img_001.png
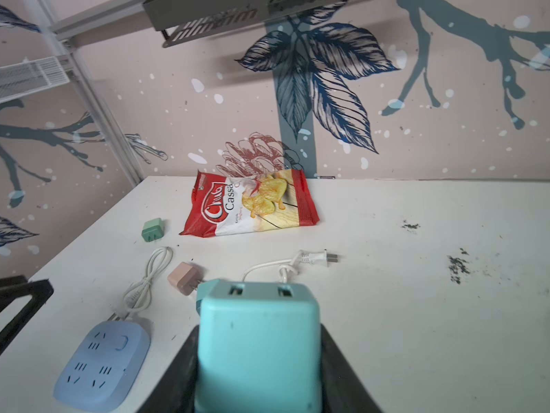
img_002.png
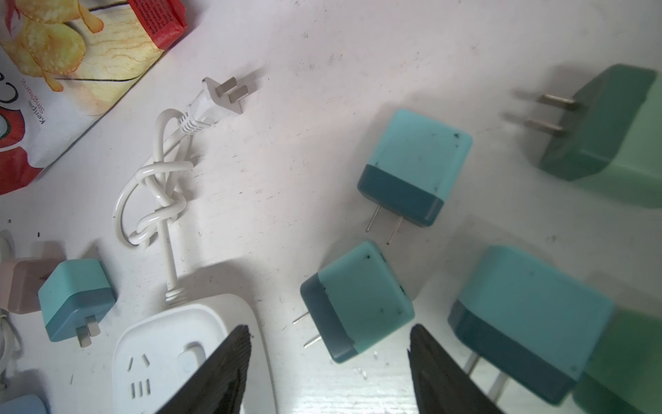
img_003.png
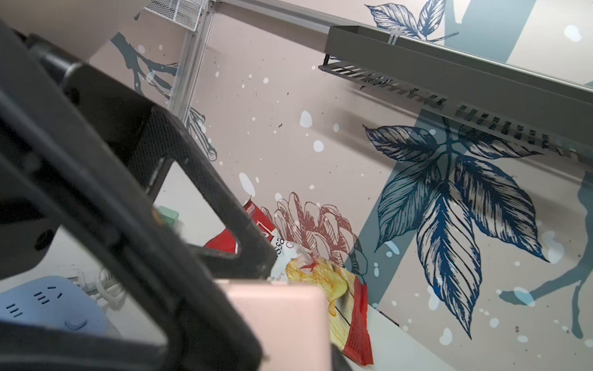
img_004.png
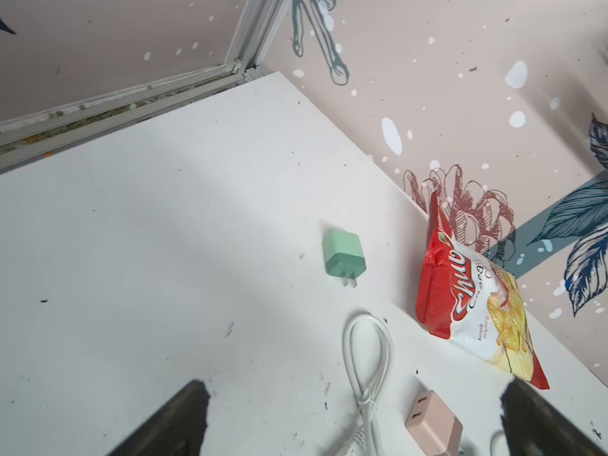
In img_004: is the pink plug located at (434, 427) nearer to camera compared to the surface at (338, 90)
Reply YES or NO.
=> YES
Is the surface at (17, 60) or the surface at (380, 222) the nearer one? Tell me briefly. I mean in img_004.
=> Should be the surface at (17, 60).
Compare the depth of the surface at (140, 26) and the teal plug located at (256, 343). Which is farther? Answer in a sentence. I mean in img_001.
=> The surface at (140, 26), it's more distant.
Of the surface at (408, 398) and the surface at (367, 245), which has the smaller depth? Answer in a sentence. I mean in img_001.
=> The surface at (408, 398) is closest.
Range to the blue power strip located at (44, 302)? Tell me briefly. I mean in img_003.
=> Estimated at 11in.
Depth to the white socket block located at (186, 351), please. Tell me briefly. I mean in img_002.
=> 5in or so.
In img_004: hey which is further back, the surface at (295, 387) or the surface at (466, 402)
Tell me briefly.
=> The surface at (466, 402), I'd say.
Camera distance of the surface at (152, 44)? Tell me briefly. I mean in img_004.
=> Estimated at 15in.
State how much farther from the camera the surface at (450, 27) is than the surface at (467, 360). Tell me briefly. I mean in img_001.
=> 5in behind.
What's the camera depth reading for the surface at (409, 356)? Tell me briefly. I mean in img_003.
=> 21in, roughly.
